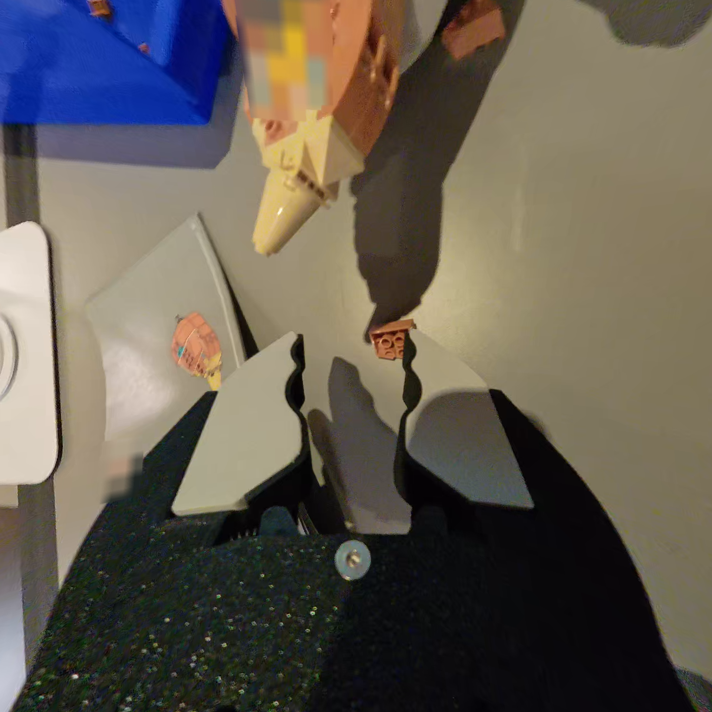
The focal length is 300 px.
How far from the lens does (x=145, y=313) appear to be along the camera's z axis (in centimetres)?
22.4

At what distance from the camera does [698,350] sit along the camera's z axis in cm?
13.5

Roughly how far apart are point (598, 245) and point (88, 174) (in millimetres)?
374

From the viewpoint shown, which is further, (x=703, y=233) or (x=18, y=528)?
(x=18, y=528)

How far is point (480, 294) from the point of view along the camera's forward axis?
6.39 inches

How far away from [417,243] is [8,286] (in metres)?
0.365

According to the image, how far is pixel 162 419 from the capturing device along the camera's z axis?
19.4 centimetres

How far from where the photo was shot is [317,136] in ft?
0.241

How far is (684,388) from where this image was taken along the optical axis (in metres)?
0.136

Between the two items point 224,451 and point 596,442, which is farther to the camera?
point 596,442

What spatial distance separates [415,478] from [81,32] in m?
0.251

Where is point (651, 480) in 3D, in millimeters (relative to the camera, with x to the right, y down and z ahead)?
(137, 58, 139)

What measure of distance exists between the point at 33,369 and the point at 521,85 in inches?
16.18

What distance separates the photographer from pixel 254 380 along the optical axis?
0.097 meters

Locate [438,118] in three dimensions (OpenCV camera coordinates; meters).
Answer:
(0.047, -0.136, 0.171)

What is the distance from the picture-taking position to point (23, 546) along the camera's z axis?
0.262 m

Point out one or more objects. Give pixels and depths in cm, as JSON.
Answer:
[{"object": "small brown brick", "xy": [390, 341], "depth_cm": 16.8}, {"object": "open instruction booklet", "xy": [161, 346], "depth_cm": 21.2}, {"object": "model", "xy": [308, 185], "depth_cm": 8.0}, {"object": "grey table", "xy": [577, 269], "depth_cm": 14.9}, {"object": "white tray", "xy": [23, 346], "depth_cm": 26.3}, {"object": "blue bin", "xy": [96, 58], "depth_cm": 16.4}]

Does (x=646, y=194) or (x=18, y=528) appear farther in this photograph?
(x=18, y=528)
